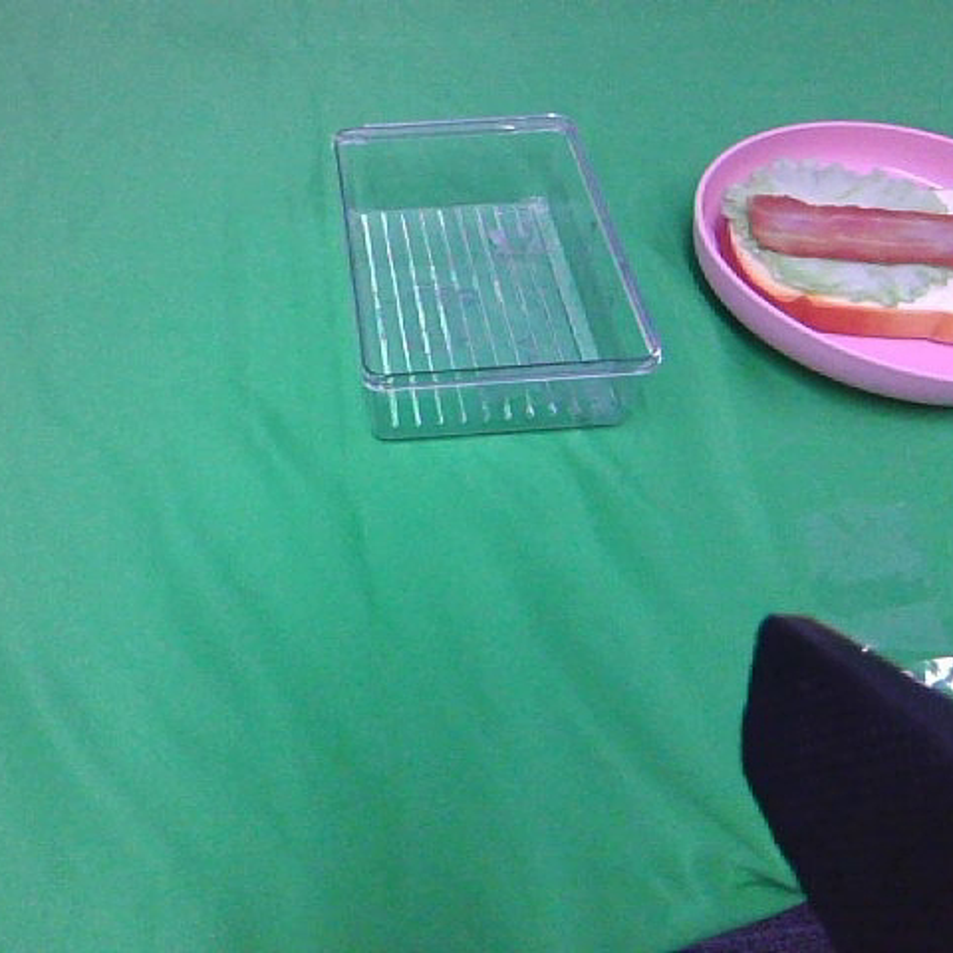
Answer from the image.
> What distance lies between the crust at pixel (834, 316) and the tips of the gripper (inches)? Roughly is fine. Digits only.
18
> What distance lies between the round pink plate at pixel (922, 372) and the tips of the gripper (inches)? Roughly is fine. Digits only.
17
